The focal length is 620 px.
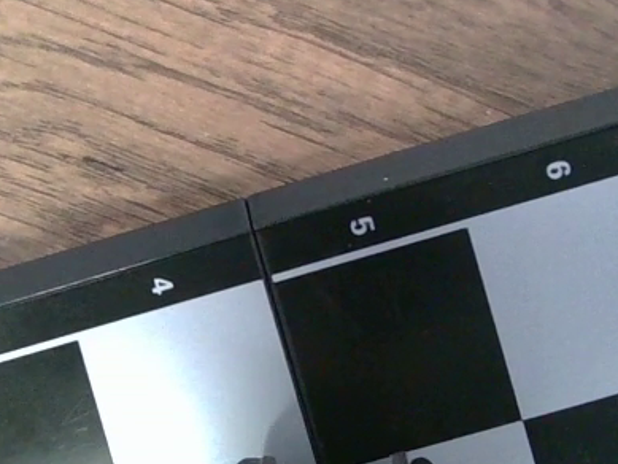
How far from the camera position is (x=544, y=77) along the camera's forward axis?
0.373ft

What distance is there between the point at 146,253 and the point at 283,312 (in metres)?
0.024

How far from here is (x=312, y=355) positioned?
9.7 cm

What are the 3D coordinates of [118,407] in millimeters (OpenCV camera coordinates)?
(-31, 28, 99)

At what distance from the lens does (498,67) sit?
114mm

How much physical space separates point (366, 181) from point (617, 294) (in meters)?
0.043

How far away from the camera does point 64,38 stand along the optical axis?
11.9cm

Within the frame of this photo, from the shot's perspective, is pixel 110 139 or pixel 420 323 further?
pixel 110 139

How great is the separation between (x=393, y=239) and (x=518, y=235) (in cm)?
2.0

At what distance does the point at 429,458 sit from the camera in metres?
0.095

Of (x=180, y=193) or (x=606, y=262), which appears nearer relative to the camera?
(x=606, y=262)

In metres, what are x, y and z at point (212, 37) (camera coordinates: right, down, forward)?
(-0.018, -0.036, 0.118)

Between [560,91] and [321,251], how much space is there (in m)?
0.055

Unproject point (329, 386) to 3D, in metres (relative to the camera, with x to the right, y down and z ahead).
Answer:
(0.003, 0.025, 0.097)

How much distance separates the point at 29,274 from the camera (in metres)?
0.102

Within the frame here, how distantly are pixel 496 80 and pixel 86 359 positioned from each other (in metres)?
0.086

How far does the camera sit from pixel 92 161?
118 mm

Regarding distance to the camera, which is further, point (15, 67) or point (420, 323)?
point (15, 67)

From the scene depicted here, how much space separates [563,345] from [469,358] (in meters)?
0.015

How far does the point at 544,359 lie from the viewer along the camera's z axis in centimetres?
9.5

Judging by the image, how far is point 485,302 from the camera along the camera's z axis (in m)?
0.096
